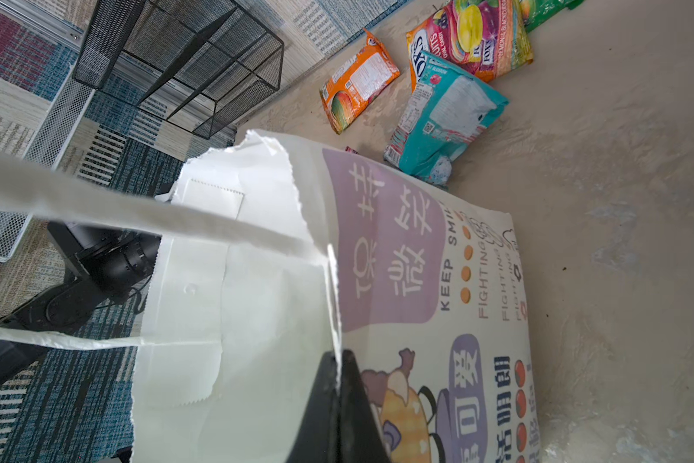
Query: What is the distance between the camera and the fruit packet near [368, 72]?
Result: 498 millimetres
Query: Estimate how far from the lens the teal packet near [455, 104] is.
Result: 339 millimetres
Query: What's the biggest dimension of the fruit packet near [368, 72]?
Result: 142 millimetres
